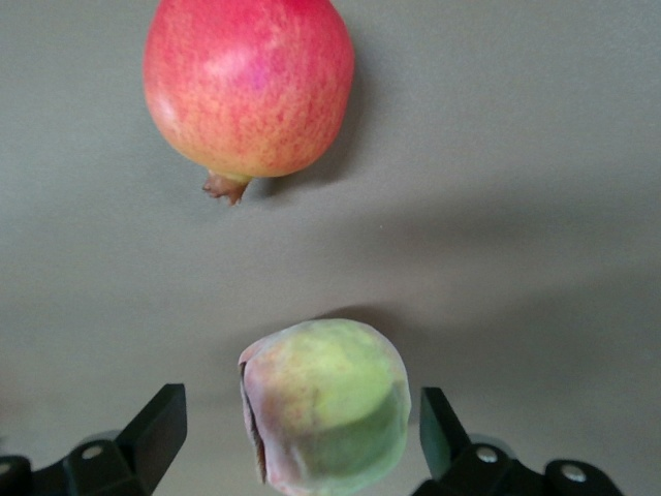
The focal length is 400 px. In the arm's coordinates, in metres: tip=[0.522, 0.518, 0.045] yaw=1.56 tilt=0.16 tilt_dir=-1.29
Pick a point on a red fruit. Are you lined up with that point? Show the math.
Red fruit: pixel (249, 78)
Going straight down, the gripper lands at: (306, 395)
Gap right in the picture ≈ -0.011 m
Gap up in the picture ≈ 0.119 m
Picture right, in the arm's axes = (cos(yaw), sin(yaw)) = (cos(1.56), sin(1.56)) = (0.011, 1.000)
Picture up, in the arm's axes = (-sin(yaw), cos(yaw)) = (-1.000, 0.011)
Move = gap right * picture right + gap up * picture up = -0.011 * (0.011, 1.000) + 0.119 * (-1.000, 0.011) = (-0.119, -0.010) m
Target = tip + move = (0.522, 0.518) + (-0.119, -0.010) = (0.403, 0.508) m
Length of the move = sqrt((-0.119)^2 + (-0.010)^2) = 0.119 m
Lined up (within 0.02 m)? 0.119 >= 0.02, so no
